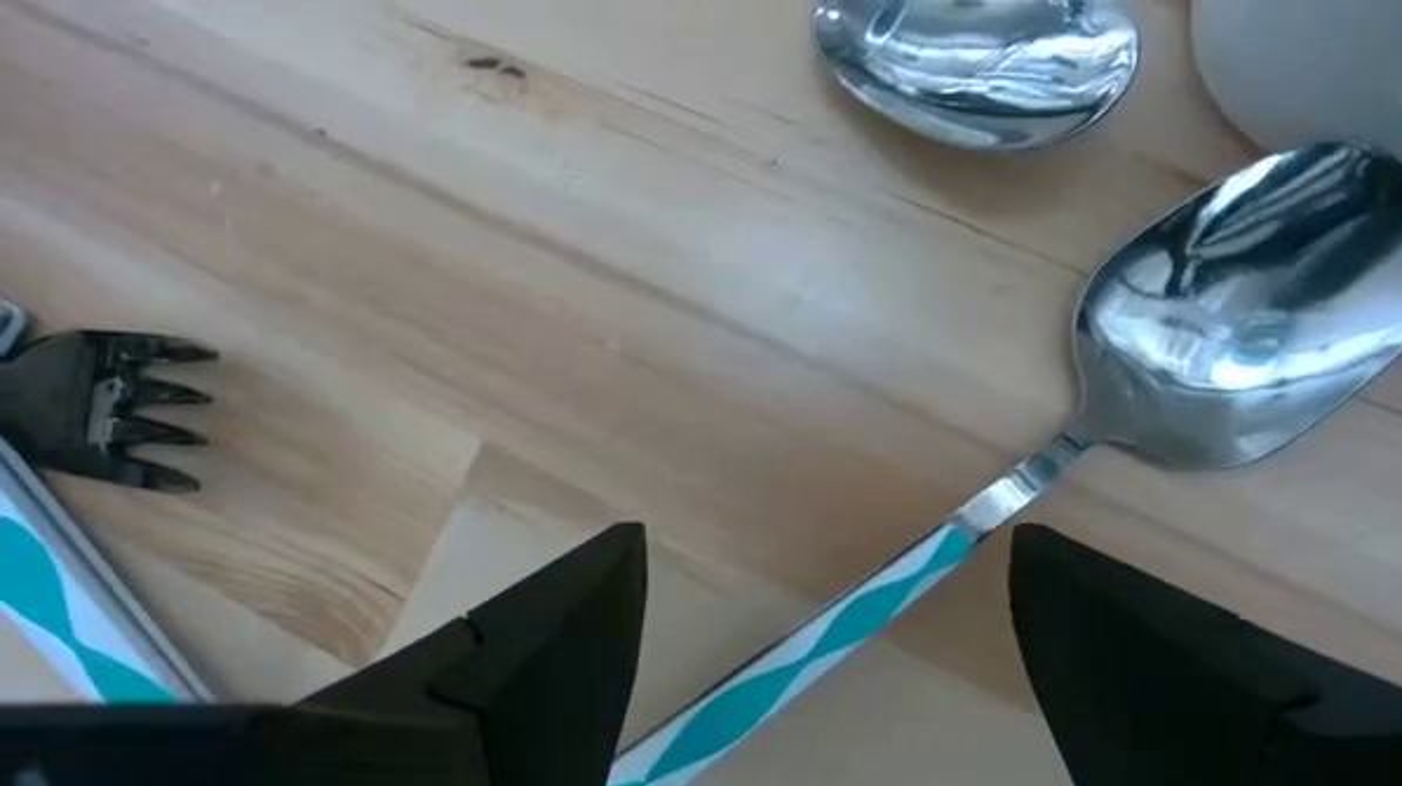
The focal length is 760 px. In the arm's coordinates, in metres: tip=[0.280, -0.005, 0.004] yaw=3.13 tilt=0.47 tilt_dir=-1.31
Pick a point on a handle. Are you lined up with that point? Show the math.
Handle: at (696, 737)
Spot straight below the gripper: (841, 546)
Error right in the image ≈ -0.021 m
Error up in the image ≈ -0.027 m
Image right, in the arm's axes = (cos(yaw), sin(yaw)) = (cos(3.13), sin(3.13)) = (-1.000, 0.012)
Image up, in the arm's axes = (-sin(yaw), cos(yaw)) = (-0.012, -1.000)
Move = error right · image right + error up · image up = -0.021 · (-1.000, 0.012) + (-0.027) · (-0.012, -1.000) = (0.021, 0.027) m
Goal = tip + move = (0.280, -0.005) + (0.021, 0.027) = (0.301, 0.022) m
Length of the move = √(0.021² + 0.027²) = 0.034 m
Lined up (within 0.02 m)? 0.034 ≥ 0.02, so no
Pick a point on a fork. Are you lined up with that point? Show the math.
Fork: at (76, 383)
Spot straight below the gripper: (841, 546)
Error right in the image ≈ -0.130 m
Error up in the image ≈ 0.025 m
Image right, in the arm's axes = (cos(yaw), sin(yaw)) = (cos(3.13), sin(3.13)) = (-1.000, 0.012)
Image up, in the arm's axes = (-sin(yaw), cos(yaw)) = (-0.012, -1.000)
Move = error right · image right + error up · image up = -0.130 · (-1.000, 0.012) + 0.025 · (-0.012, -1.000) = (0.130, -0.027) m
Goal = tip + move = (0.280, -0.005) + (0.130, -0.027) = (0.410, -0.032) m
Length of the move = √(0.130² + (-0.027)²) = 0.133 m
Lined up (within 0.02 m)? 0.133 ≥ 0.02, so no
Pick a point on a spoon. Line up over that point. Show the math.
Spoon: at (994, 73)
Spot straight below the gripper: (841, 546)
Error right in the image ≈ 0.023 m
Error up in the image ≈ 0.070 m
Image right, in the arm's axes = (cos(yaw), sin(yaw)) = (cos(3.13), sin(3.13)) = (-1.000, 0.012)
Image up, in the arm's axes = (-sin(yaw), cos(yaw)) = (-0.012, -1.000)
Move = error right · image right + error up · image up = 0.023 · (-1.000, 0.012) + 0.070 · (-0.012, -1.000) = (-0.024, -0.070) m
Goal = tip + move = (0.280, -0.005) + (-0.024, -0.070) = (0.256, -0.075) m
Length of the move = √((-0.024)² + (-0.070)²) = 0.074 m
Lined up before the move (within 0.02 m)? 0.074 ≥ 0.02, so no
